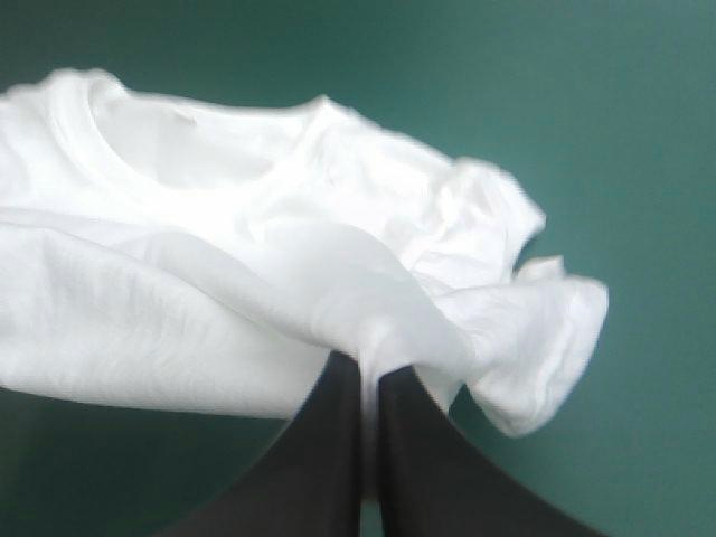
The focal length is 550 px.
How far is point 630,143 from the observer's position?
34.1cm

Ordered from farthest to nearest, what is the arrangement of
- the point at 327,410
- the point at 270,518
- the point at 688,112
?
the point at 688,112 → the point at 327,410 → the point at 270,518

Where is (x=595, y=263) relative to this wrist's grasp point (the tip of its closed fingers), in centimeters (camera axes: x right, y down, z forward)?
(13.6, -2.0, 19.7)

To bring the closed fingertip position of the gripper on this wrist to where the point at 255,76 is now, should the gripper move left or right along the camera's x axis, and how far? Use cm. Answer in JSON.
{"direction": "left", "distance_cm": 7.5}

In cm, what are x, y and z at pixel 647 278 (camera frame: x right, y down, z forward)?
(16.3, 2.0, 31.3)

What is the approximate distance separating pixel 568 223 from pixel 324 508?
29.8 cm

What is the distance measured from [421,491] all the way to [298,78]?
1.199 feet

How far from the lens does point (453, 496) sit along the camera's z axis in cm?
6.7

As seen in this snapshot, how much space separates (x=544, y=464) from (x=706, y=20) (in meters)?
0.303

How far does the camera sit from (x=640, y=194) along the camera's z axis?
329 mm

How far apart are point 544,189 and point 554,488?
16.8cm

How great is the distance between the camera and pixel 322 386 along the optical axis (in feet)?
0.325

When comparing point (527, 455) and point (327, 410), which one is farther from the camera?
point (527, 455)

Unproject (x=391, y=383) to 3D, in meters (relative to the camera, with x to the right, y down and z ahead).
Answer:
(0.006, 0.025, 0.100)

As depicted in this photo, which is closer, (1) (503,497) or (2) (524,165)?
(1) (503,497)

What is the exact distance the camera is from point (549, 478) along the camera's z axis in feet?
0.946

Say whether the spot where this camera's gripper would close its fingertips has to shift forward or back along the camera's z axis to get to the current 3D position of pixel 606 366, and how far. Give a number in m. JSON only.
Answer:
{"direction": "forward", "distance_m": 0.178}

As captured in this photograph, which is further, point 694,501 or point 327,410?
point 694,501

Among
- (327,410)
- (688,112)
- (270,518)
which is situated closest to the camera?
(270,518)

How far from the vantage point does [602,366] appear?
0.987 ft

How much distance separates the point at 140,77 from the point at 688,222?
1.264 ft

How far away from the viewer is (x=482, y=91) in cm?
37.0

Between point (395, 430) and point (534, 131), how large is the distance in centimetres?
30.6

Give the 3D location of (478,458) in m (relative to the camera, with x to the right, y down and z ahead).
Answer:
(0.017, 0.030, 0.077)

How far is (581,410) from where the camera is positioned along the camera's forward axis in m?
0.296

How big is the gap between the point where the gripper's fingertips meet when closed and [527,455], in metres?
0.208

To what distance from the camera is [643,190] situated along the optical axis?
0.330 m
